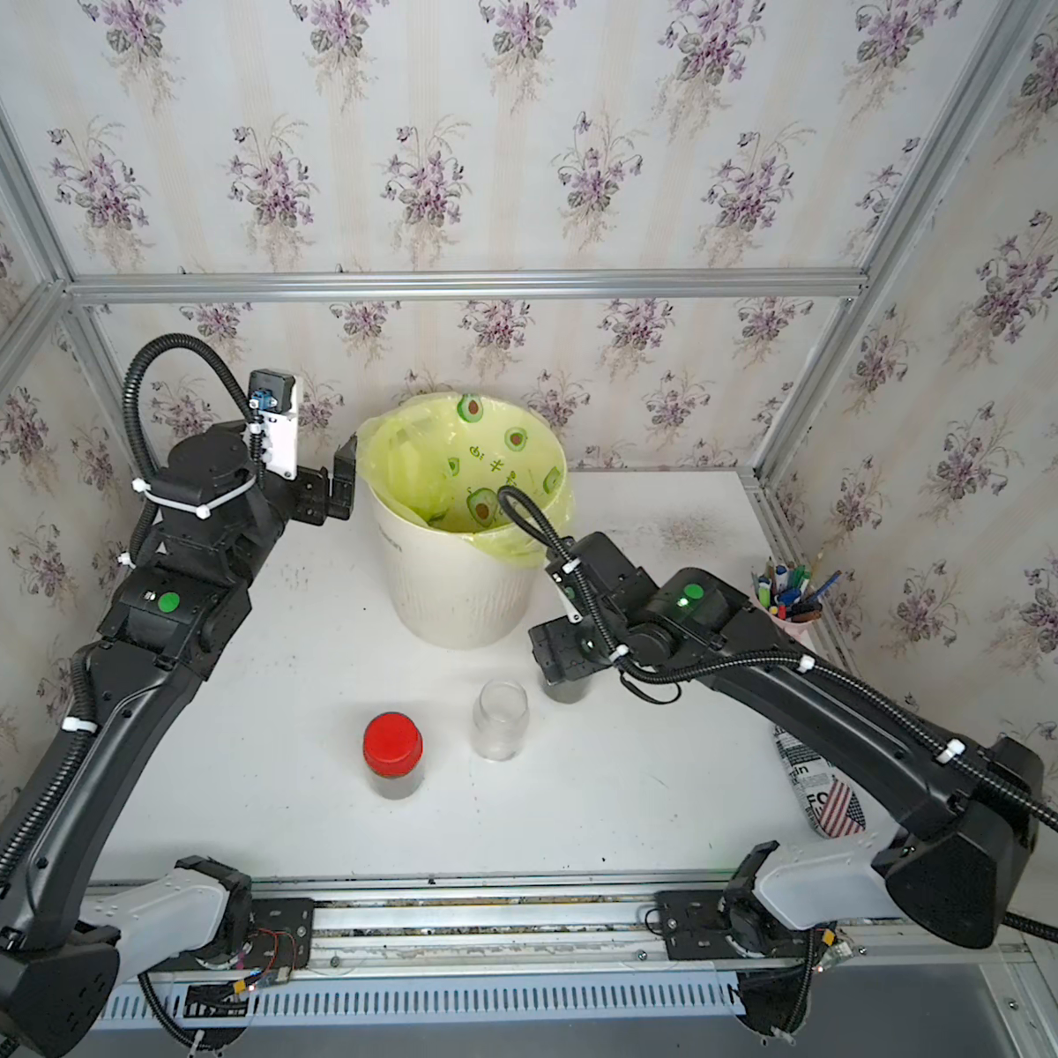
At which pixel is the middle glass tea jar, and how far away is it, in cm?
(497, 727), 89.5 cm
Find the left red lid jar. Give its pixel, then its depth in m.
(393, 743), 0.772 m
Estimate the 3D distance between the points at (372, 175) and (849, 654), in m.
1.035
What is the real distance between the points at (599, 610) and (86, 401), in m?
0.924
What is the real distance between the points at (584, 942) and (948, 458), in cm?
78.1
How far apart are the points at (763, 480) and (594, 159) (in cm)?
70.7
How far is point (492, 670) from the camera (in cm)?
98.1
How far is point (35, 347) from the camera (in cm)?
85.8
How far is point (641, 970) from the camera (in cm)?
72.8
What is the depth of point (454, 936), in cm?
76.0
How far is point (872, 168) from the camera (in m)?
0.880
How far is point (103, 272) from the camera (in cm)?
95.3
